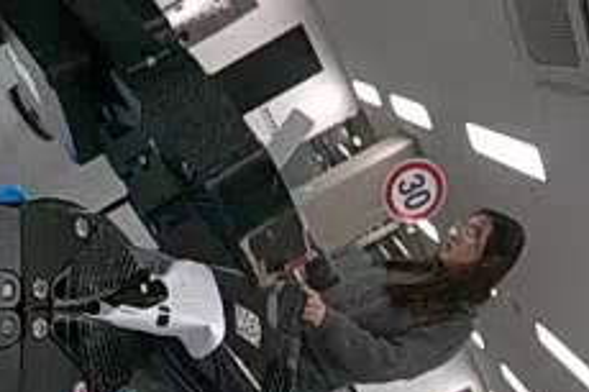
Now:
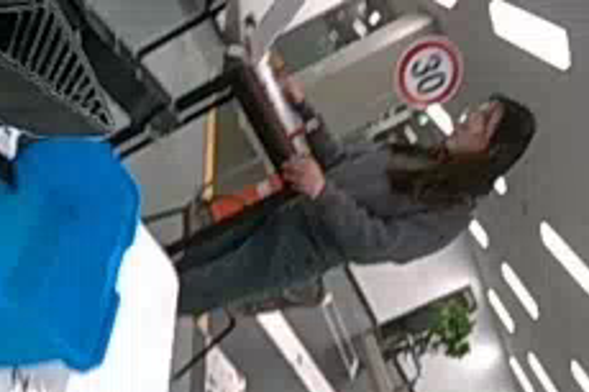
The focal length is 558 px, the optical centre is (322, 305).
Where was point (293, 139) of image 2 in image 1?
[293, 270]
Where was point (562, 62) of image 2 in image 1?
[539, 175]
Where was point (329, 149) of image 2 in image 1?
[323, 273]
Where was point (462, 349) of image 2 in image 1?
out of view
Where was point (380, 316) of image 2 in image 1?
out of view
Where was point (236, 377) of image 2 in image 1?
out of view
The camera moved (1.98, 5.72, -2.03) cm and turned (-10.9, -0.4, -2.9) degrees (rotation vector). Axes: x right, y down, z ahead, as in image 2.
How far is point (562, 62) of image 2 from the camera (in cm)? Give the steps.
Same point in image 1: (539, 175)
Lens distortion: small
Corrected for the turn = (539, 175) rotated by (10.9, 0.4, 2.9) degrees = (567, 68)
Shift in y = 68 - 62 = 6 px, too small to triangulate
Depth ≈ 369.3 cm
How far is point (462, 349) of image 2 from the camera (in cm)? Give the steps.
Same point in image 1: out of view, so can't triangulate
Depth ≈ 785.6 cm
